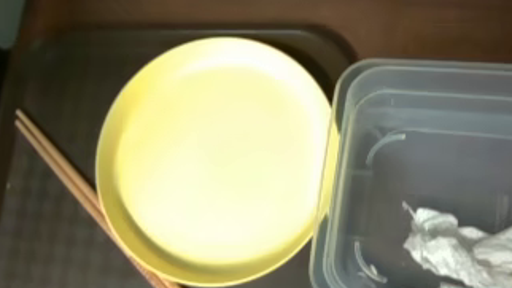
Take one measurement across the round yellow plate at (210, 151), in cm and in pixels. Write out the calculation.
True span ≈ 18.8 cm
Opposite edges: (190, 284), (229, 39)
Span in pixels = √((229 − 190)² + (284 − 39)²) = 248 px
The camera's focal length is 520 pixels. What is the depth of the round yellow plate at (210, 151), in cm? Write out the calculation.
Distance = focal length × true span / span in pixels = 520 × 18.8 / 248 = 39.4 cm
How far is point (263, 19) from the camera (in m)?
0.410
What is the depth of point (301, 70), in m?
0.379
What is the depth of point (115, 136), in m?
0.421
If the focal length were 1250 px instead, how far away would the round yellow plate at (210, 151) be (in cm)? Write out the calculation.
Distance = focal length × true span / span in pixels = 1250 × 18.8 / 248 = 94.8 cm
